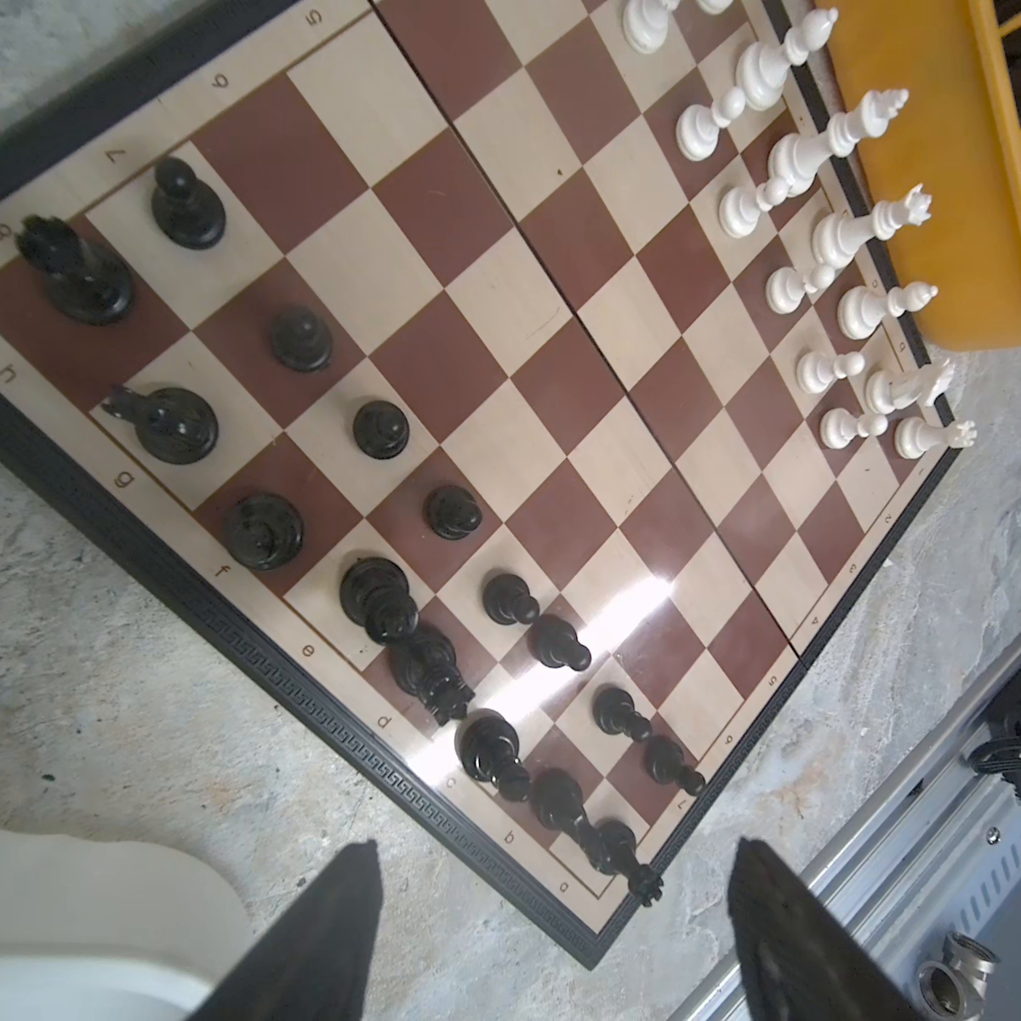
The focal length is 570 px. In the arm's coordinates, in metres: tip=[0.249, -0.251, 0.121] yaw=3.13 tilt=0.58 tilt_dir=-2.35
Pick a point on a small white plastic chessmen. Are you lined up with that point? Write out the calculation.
Small white plastic chessmen: at (842, 231)
Where the gripper would land: (421, 696)
Error right in the picture ≈ 0.165 m
Error up in the picture ≈ 0.160 m
Picture right, in the arm's axes = (cos(yaw), sin(yaw)) = (cos(3.13), sin(3.13)) = (-1.000, 0.012)
Picture up, in the arm's axes = (-sin(yaw), cos(yaw)) = (-0.012, -1.000)
Move = error right × picture right + error up × picture up = 0.165 × (-1.000, 0.012) + 0.160 × (-0.012, -1.000) = (-0.167, -0.158) m
Goal = tip + move = (0.249, -0.251) + (-0.167, -0.158) = (0.082, -0.409) m
Distance to move = √((-0.167)² + (-0.158)²) = 0.230 m
Lined up (within 0.02 m)? 0.230 ≥ 0.02, so no
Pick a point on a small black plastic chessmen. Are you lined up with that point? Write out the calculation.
Small black plastic chessmen: at (173, 419)
Where the gripper would land: (421, 696)
Error right in the picture ≈ -0.063 m
Error up in the picture ≈ 0.076 m
Picture right, in the arm's axes = (cos(yaw), sin(yaw)) = (cos(3.13), sin(3.13)) = (-1.000, 0.012)
Picture up, in the arm's axes = (-sin(yaw), cos(yaw)) = (-0.012, -1.000)
Move = error right × picture right + error up × picture up = -0.063 × (-1.000, 0.012) + 0.076 × (-0.012, -1.000) = (0.062, -0.077) m
Goal = tip + move = (0.249, -0.251) + (0.062, -0.077) = (0.311, -0.328) m
Distance to move = √(0.062² + (-0.077)²) = 0.099 m
Lined up (within 0.02 m)? 0.099 ≥ 0.02, so no
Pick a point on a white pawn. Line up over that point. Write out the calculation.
White pawn: at (700, 122)
Where the gripper would land: (421, 696)
Error right in the picture ≈ 0.095 m
Error up in the picture ≈ 0.182 m
Picture right, in the arm's axes = (cos(yaw), sin(yaw)) = (cos(3.13), sin(3.13)) = (-1.000, 0.012)
Picture up, in the arm's axes = (-sin(yaw), cos(yaw)) = (-0.012, -1.000)
Move = error right × picture right + error up × picture up = 0.095 × (-1.000, 0.012) + 0.182 × (-0.012, -1.000) = (-0.097, -0.181) m
Goal = tip + move = (0.249, -0.251) + (-0.097, -0.181) = (0.152, -0.432) m
Distance to move = √((-0.097)² + (-0.181)²) = 0.205 m
Lined up to begin with (within 0.02 m)? 0.205 ≥ 0.02, so no
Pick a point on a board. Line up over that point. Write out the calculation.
Board: at (440, 161)
Where the gripper would land: (421, 696)
Error right in the picture ≈ 0.005 m
Error up in the picture ≈ 0.154 m
Picture right, in the arm's axes = (cos(yaw), sin(yaw)) = (cos(3.13), sin(3.13)) = (-1.000, 0.012)
Picture up, in the arm's axes = (-sin(yaw), cos(yaw)) = (-0.012, -1.000)
Move = error right × picture right + error up × picture up = 0.005 × (-1.000, 0.012) + 0.154 × (-0.012, -1.000) = (-0.007, -0.154) m
Goal = tip + move = (0.249, -0.251) + (-0.007, -0.154) = (0.242, -0.405) m
Distance to move = √((-0.007)² + (-0.154)²) = 0.154 m
Lined up to begin with (within 0.02 m)? 0.154 ≥ 0.02, so no
